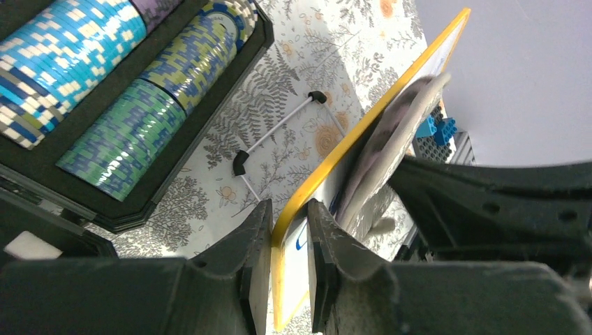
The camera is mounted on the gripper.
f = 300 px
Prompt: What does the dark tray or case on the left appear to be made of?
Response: It appears to be made of plastic.

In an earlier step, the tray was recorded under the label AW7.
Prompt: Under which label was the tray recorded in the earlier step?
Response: The tray was recorded under the label AW7.

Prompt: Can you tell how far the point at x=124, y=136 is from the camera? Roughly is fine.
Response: About 7 in.

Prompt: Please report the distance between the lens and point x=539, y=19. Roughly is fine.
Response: About 21 in.

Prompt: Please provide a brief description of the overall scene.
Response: Black gripper fingers are positioned around a thin, flat object with a yellow edge, above a pale surface with a floral pattern. To the left is a black tray or case containing colourful, patterned cylindrical items. A thin white rod with black ends lies on the surface between them.

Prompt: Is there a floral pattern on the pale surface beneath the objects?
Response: Yes, the pale surface bears a floral pattern.

